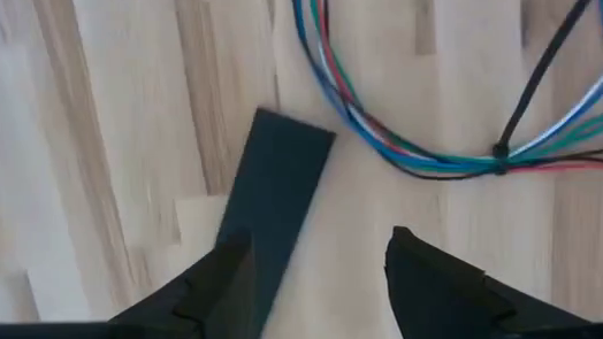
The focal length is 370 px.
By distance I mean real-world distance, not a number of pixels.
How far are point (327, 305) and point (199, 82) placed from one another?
0.554 ft

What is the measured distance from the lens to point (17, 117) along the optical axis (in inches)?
10.01

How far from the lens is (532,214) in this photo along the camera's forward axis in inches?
8.74

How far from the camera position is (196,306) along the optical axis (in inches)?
2.34

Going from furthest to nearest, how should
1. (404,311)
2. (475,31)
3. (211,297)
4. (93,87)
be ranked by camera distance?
(93,87)
(475,31)
(404,311)
(211,297)

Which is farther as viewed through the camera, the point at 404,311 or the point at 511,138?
the point at 511,138

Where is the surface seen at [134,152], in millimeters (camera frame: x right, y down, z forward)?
(-114, -12, 248)

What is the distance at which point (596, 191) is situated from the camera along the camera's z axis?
0.21 meters

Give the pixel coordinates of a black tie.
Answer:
(543,71)

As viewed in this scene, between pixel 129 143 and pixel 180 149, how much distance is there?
37 mm

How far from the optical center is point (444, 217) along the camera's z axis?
9.00 inches

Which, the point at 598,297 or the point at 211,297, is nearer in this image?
the point at 211,297

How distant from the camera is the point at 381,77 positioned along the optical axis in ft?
0.72

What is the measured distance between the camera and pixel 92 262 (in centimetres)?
26.7

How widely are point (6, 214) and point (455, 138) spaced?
0.32 m

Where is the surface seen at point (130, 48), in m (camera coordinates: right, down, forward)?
(-0.110, -0.078, 0.236)

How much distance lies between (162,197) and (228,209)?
0.05m

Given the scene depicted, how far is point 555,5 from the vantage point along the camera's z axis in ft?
0.67
